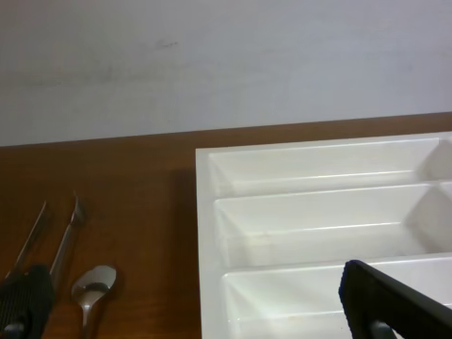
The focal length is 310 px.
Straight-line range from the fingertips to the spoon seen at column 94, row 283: 24.7 centimetres.
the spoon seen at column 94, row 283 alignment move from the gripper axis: Left by 10.4 centimetres, then down by 16.4 centimetres.
